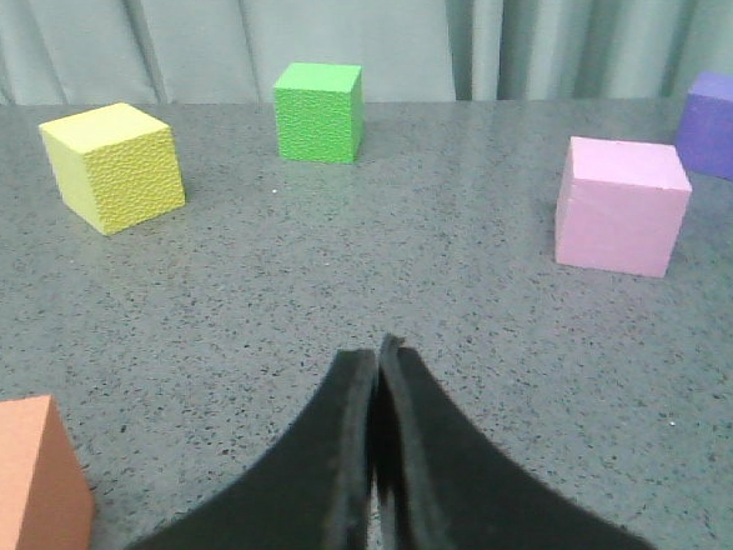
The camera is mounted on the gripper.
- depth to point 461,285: 36 cm
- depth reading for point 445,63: 60 cm
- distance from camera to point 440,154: 51 cm
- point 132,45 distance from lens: 57 cm
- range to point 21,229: 41 cm
